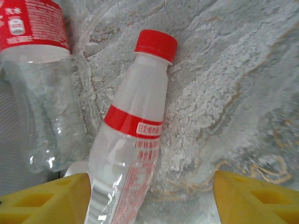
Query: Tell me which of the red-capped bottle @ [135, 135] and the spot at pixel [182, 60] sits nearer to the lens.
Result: It looks like the red-capped bottle @ [135, 135] is nearer.
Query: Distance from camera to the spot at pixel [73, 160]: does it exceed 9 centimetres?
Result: yes
